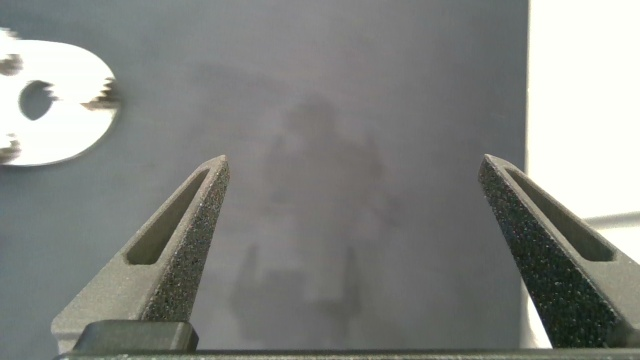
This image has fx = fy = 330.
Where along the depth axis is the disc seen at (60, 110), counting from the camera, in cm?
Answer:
33.6cm, roughly.
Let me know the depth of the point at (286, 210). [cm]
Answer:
Somewhere near 35.6cm.
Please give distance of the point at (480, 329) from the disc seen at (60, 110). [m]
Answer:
0.510m
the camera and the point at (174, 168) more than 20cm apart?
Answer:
yes
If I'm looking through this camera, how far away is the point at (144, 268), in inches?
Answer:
Maybe 3.0in.
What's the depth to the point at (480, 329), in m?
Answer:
The depth is 0.361m.
